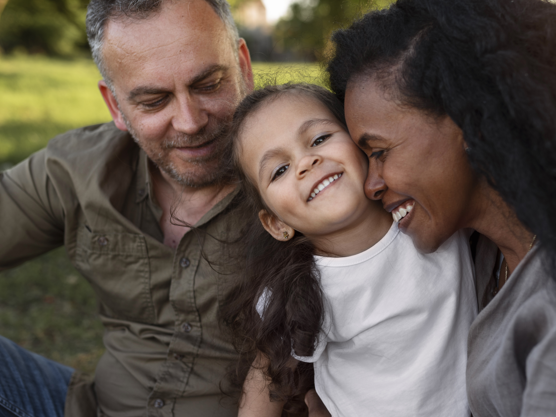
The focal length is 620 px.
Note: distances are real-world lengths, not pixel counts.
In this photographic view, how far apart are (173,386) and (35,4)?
57.3 feet

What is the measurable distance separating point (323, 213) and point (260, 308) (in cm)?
43

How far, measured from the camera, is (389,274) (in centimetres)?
206

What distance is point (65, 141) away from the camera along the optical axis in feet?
9.68

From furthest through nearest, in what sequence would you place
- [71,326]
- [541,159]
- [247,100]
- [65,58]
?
[65,58], [71,326], [247,100], [541,159]

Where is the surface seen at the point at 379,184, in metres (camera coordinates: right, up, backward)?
(0.33, 0.08, -1.96)

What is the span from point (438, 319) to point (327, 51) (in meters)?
0.99

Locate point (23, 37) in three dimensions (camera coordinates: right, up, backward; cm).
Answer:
(-1573, 1061, -4010)

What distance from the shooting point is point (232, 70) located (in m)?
2.79

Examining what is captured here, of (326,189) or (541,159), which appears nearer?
(541,159)

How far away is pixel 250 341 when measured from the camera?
2268 mm

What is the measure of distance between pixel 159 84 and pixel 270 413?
4.68ft

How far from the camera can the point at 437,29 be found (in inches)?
68.1

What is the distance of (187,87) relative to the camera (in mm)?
2698

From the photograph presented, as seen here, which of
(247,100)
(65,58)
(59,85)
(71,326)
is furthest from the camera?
(65,58)

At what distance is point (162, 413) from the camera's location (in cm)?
257

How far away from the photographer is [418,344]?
6.49 feet

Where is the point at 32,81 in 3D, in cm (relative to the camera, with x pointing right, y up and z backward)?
(-710, 370, -1876)

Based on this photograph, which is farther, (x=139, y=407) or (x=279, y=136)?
(x=139, y=407)

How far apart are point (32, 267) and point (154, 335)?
12.4 feet

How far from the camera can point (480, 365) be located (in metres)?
1.75

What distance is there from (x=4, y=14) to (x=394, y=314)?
90.6 ft

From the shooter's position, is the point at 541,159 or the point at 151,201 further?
the point at 151,201
